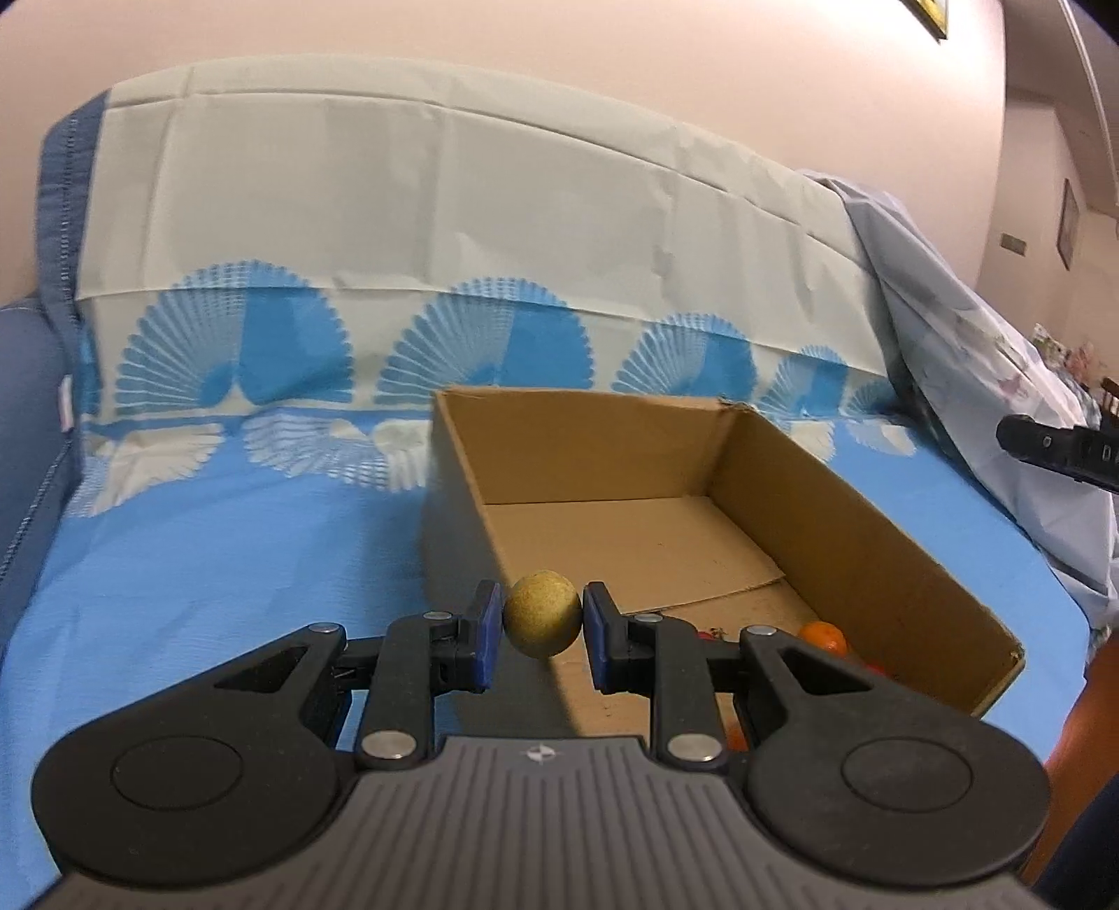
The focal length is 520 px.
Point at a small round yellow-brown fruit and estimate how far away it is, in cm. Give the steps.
Pixel: (542, 617)
Opposite edges: (534, 572), (549, 656)
Size in pixels = √((549 - 534)² + (656 - 572)²) = 85 px
Physical size ≈ 2.4 cm
Distance = focal length · physical size / size in pixels = 520 · 2.4 / 85 = 14.7 cm
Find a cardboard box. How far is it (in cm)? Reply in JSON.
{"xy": [685, 503], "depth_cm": 49.1}
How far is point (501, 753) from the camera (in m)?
0.06
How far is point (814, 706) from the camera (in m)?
0.06
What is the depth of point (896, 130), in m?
0.92
